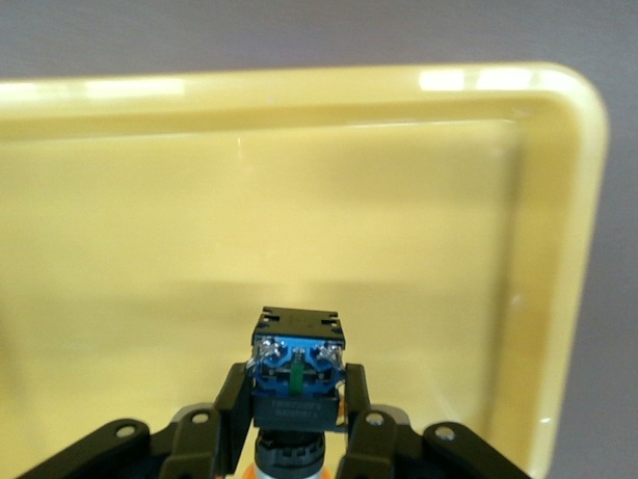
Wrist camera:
Which lies at the greater depth: the spot at pixel column 508, row 141 or the spot at pixel column 487, row 374? Tell me briefly. That's the spot at pixel column 487, row 374.
What is the distance between the camera and the yellow tray at column 429, row 200? Tell me briefly. 8.3 inches or so.
Tell me the distance between the camera and the spot at pixel column 439, row 400. Tell me briefly. Maybe 9.9 inches.
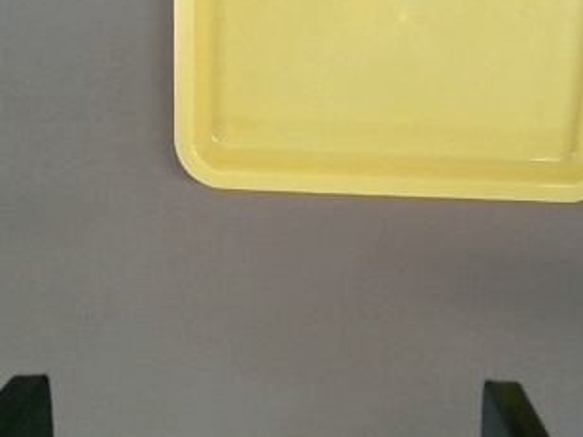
Which lies at the greater depth: the spot at pixel column 341, row 320 or the spot at pixel column 530, row 29? Tell me briefly. That's the spot at pixel column 341, row 320.
What is the distance between the camera and the spot at pixel column 580, row 313? Tell me briefly. 23.7 inches or so.
Tell me the distance between the camera and the spot at pixel column 89, row 286. Tell me briefly. Maybe 24.3 inches.
